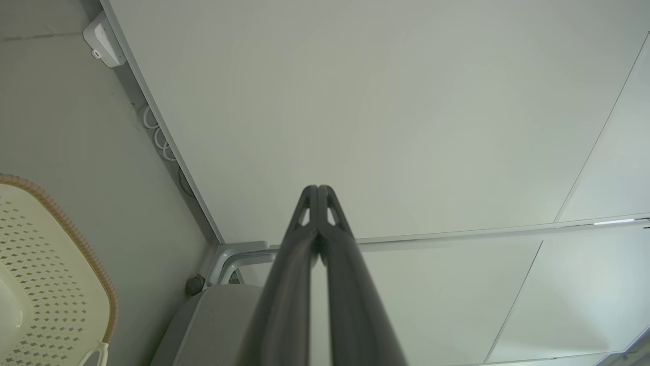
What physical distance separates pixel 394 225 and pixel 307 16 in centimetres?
65.8

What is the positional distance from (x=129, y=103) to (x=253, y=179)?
1.226ft

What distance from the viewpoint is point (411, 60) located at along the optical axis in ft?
1.815

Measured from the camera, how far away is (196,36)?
53.1cm

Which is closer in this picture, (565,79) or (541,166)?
(565,79)

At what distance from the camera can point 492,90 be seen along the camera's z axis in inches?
23.16

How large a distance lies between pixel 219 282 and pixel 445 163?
841 millimetres

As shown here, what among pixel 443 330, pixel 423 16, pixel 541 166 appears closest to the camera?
pixel 423 16

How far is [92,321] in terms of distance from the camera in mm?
361

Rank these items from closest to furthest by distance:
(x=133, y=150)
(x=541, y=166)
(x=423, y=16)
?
(x=423, y=16), (x=133, y=150), (x=541, y=166)

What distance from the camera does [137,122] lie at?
0.652 m

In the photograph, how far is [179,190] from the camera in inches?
31.48

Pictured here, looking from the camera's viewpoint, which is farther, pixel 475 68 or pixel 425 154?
pixel 425 154

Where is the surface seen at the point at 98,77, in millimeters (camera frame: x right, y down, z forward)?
(-513, -223, 542)

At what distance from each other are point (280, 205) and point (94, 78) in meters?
0.556

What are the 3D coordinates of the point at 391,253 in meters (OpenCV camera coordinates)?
(0.247, 0.287, 0.907)

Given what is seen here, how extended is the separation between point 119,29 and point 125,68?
12.6cm

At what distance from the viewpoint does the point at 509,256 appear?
88.6cm

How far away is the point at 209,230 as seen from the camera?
0.952 m

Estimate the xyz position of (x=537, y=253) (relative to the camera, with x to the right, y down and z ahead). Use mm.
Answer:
(772, 283, 871)

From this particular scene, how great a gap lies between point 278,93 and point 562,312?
152.0 centimetres

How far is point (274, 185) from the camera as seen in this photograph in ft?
2.473

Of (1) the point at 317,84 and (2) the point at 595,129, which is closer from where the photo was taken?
(1) the point at 317,84
